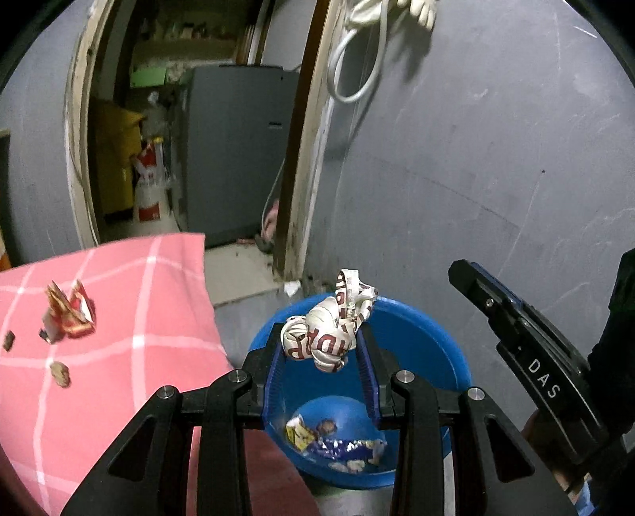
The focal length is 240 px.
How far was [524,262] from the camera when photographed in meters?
0.387

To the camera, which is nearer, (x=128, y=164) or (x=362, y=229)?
(x=362, y=229)

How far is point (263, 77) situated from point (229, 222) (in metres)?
0.686

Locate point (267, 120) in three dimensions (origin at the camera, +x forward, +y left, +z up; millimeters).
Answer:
(906, 225, 639)

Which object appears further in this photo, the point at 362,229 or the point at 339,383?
the point at 362,229

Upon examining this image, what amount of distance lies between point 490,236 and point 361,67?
2.062ft

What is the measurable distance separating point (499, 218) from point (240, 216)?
1037 millimetres

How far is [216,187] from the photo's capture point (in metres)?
0.941

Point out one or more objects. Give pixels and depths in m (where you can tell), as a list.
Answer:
- pink checked cloth (118,357): 0.112 m
- red-gold wrapper (67,313)
- blue bucket (429,341): 0.307 m
- grey wall (476,158): 0.428 m

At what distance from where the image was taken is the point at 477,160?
16.83 inches

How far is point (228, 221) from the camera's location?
1075 mm

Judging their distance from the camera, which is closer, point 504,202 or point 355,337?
point 355,337

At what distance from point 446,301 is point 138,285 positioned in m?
0.647

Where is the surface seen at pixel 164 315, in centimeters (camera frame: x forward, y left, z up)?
(15.1, 11.4, -3.5)

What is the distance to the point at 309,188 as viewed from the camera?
31.14 inches

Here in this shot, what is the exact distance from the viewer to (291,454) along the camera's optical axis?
166mm

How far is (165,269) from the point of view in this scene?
0.640 ft

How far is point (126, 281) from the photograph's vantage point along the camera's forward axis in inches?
6.71
